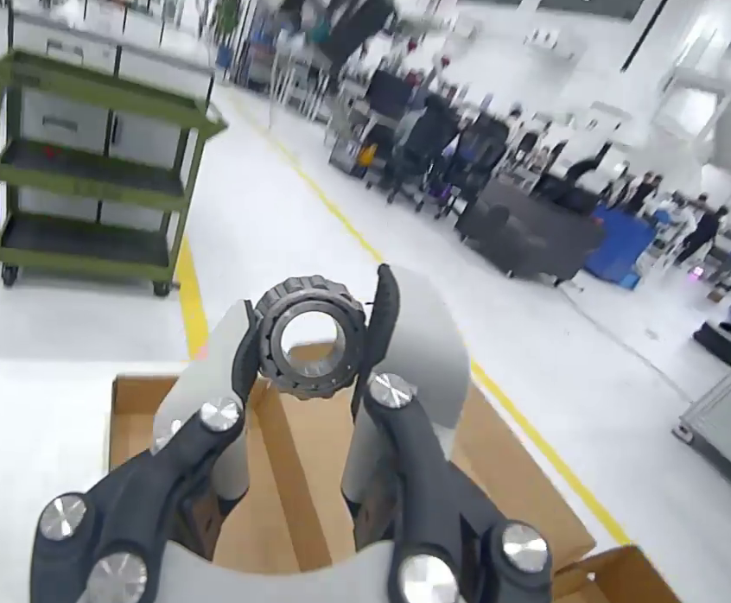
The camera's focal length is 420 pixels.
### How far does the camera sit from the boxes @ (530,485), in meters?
It's about 0.49 metres away.

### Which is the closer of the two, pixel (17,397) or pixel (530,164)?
Pixel (17,397) is closer.

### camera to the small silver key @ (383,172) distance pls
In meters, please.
I don't see any small silver key in this image.

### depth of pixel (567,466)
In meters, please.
I'd estimate 1.96 metres.

